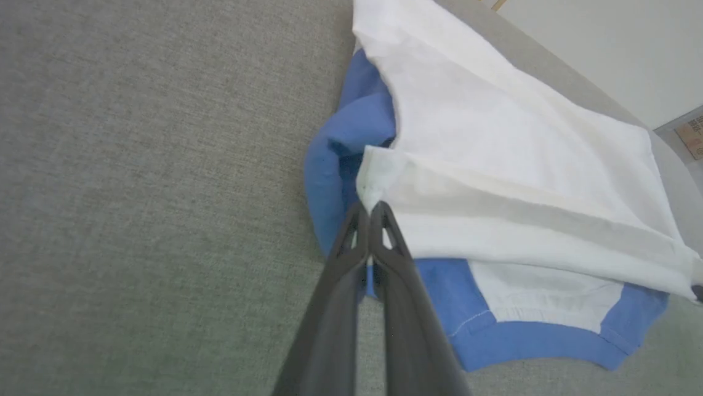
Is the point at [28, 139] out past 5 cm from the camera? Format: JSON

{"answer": true}

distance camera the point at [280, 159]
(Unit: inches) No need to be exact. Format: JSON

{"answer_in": 6}

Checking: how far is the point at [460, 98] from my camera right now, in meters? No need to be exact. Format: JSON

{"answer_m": 0.20}

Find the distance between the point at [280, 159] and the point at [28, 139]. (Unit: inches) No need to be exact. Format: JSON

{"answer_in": 4}

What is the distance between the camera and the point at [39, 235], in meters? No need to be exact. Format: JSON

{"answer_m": 0.10}

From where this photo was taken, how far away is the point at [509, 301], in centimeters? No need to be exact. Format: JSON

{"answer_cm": 19}

